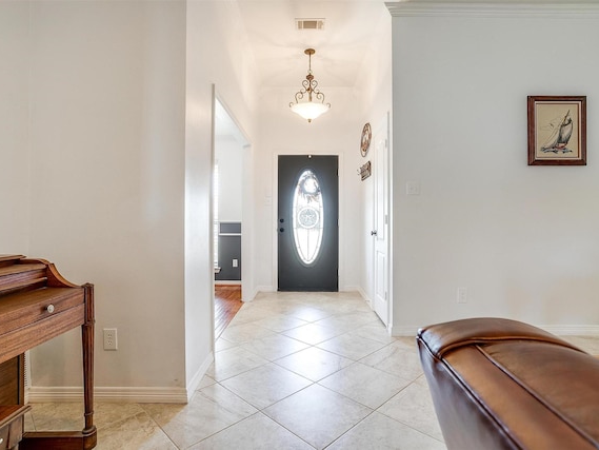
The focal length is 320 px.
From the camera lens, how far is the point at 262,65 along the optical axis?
3.98 metres

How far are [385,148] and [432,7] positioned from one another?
1.21 m

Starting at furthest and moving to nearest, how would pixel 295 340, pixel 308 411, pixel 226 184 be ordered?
pixel 226 184
pixel 295 340
pixel 308 411

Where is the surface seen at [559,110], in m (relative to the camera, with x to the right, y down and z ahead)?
(2.24, -0.99, 2.75)

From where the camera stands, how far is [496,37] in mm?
2782

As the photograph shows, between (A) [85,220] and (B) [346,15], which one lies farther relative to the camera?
(B) [346,15]

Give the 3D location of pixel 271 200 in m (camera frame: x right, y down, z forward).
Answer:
(-0.40, -0.34, 4.63)

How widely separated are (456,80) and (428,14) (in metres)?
0.61

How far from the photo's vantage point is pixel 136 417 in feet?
5.52

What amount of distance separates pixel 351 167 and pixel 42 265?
3862mm

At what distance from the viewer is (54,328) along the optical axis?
49.6 inches

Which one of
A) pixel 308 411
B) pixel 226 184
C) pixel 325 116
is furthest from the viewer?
pixel 226 184

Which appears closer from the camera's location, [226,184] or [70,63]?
[70,63]

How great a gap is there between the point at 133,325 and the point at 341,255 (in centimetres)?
321

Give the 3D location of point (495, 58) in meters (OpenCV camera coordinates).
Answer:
(1.70, -1.44, 2.78)

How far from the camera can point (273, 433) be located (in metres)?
1.54

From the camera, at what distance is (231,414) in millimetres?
1698

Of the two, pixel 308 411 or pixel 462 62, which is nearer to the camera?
pixel 308 411

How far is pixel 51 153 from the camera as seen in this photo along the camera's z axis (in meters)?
1.83

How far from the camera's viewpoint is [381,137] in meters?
3.24

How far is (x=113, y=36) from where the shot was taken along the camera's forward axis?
1.82 m

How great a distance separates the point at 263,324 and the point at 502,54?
327 cm

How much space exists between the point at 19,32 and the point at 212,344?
7.13ft
